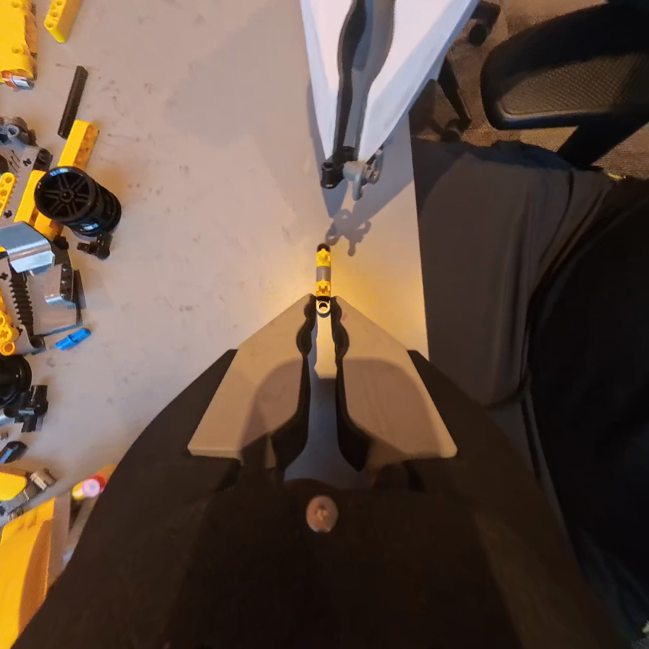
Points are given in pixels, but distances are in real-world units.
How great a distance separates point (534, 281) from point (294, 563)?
0.277 meters

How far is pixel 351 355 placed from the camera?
9.3 centimetres

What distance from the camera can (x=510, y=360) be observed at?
0.233 meters

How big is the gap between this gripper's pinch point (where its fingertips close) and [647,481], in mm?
214

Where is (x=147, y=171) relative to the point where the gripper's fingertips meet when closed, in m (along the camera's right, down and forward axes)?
(-0.106, -0.077, 0.011)

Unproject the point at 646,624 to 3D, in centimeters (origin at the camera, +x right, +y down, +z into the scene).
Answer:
(26.9, 25.0, 22.8)

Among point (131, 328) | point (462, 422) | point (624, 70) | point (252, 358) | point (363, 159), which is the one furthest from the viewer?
point (624, 70)

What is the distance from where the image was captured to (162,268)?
15.7 centimetres

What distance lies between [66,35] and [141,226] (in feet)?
0.450

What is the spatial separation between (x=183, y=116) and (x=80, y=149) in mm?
62

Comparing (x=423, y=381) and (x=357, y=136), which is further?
(x=357, y=136)

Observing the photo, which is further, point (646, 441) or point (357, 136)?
point (646, 441)

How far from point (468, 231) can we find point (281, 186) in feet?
0.575

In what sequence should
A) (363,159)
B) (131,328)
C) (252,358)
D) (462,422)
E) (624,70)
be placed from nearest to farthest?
(462,422) → (252,358) → (363,159) → (131,328) → (624,70)

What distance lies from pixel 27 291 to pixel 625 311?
1.182 feet

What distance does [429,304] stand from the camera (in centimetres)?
24.5

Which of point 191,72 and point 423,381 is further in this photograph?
point 191,72

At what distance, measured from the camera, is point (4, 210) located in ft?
0.499

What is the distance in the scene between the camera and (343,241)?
159 mm

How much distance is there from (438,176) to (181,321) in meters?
0.252

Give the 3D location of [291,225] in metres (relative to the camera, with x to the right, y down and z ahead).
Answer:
(-0.020, -0.058, 0.160)

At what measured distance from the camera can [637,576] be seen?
196mm

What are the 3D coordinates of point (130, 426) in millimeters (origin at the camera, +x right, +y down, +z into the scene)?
(-104, 55, 147)

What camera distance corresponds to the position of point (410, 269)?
0.157 m

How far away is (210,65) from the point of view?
0.172 meters

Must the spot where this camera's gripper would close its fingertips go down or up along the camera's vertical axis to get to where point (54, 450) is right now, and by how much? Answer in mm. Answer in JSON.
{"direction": "down", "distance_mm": 82}

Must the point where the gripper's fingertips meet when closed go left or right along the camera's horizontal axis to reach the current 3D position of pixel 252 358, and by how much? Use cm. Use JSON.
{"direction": "left", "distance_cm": 2.4}
